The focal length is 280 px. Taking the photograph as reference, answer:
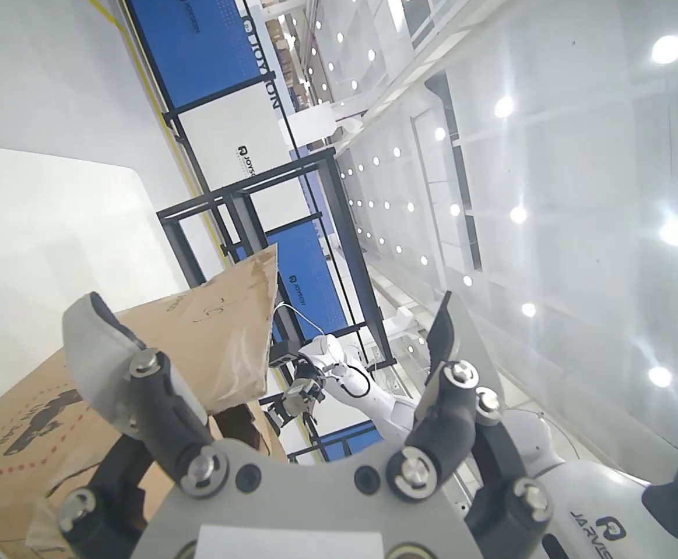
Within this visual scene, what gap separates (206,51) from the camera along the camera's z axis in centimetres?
244.4

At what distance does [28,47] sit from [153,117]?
1.298m

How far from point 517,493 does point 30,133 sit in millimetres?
1785

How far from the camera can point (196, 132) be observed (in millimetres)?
2621

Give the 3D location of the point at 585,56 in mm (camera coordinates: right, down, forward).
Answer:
(2679, -2410, 2971)

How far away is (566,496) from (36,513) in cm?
60.7

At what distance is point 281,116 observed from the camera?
9.168 feet

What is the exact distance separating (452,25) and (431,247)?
3.364 metres

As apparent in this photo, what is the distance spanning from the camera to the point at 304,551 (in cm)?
4.5

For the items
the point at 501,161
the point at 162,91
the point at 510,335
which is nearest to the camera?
the point at 162,91

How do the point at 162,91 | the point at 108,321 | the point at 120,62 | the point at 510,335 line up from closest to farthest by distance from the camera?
the point at 108,321 < the point at 120,62 < the point at 162,91 < the point at 510,335

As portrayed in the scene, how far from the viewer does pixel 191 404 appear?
76 mm

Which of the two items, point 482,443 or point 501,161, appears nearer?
point 482,443

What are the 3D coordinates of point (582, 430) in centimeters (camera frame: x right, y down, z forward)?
(368.4, 226.5, 426.5)

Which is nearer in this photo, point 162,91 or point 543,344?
point 162,91

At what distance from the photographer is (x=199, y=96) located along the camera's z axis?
254.1cm

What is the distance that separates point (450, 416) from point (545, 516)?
30 mm

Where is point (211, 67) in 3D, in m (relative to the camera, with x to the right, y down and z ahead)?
(-1.207, -2.030, 2.489)

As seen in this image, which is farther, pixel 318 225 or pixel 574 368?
pixel 574 368

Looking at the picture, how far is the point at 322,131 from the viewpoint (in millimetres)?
4457

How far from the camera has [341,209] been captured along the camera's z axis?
897 mm

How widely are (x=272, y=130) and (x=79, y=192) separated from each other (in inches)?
107.50

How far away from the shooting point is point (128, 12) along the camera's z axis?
7.281ft
